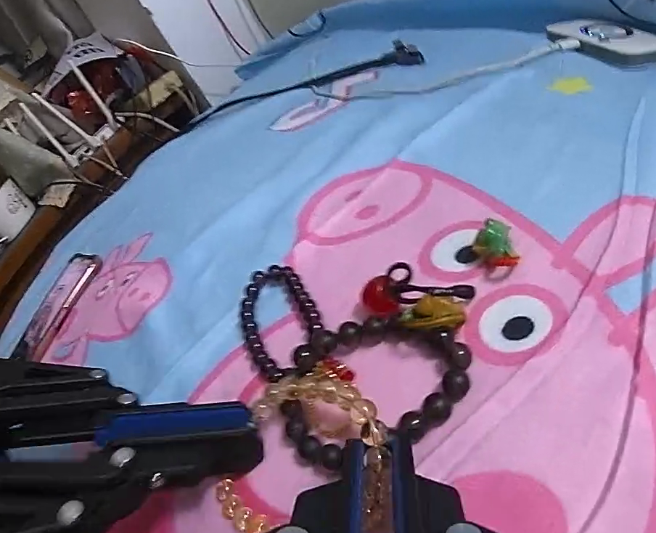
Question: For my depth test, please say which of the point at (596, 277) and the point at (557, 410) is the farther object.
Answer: The point at (596, 277).

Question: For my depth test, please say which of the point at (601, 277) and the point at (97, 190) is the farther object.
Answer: The point at (97, 190).

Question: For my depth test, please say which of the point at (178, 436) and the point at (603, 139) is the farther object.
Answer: The point at (603, 139).

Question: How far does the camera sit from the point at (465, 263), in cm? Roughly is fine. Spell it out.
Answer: Seventeen centimetres.

